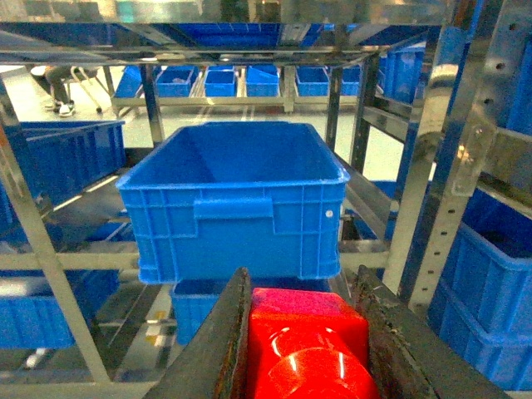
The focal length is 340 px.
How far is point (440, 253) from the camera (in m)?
0.662
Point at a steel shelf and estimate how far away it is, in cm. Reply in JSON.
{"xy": [418, 167], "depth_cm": 53.2}
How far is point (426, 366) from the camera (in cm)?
6.2
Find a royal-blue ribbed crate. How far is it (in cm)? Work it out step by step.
Location: (236, 200)
Opposite edges: (124, 204), (343, 198)
Apparent size = √((343 − 124)² + (204 − 198)²) = 219 px
Real size ≈ 30.3 cm
Depth = focal length × real size / apparent size = 340 × 30.3 / 219 = 47.0 cm
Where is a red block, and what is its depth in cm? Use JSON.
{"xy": [305, 346], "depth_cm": 7.4}
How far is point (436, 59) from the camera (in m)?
0.453
